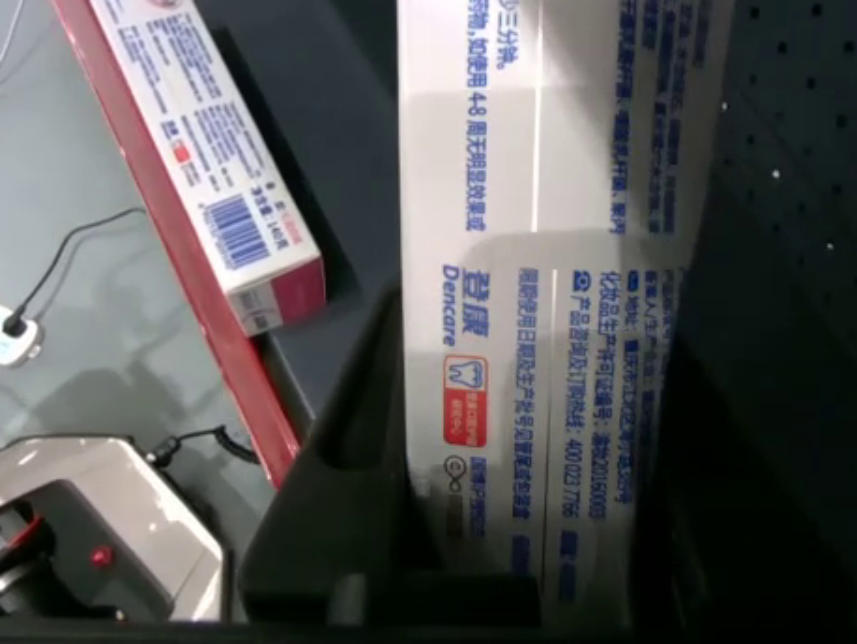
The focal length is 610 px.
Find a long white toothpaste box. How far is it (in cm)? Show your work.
Position in the image: (246, 219)
Opposite edges: (162, 157), (247, 114)
Size in the image = √((247 - 162)² + (157 - 114)²) = 95 px
Actual size ≈ 4.2 cm
Distance from the camera = focal length × actual size / size in the image = 610 × 4.2 / 95 = 27.0 cm
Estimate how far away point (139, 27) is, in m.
0.281
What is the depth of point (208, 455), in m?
1.043
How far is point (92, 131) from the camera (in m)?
1.265
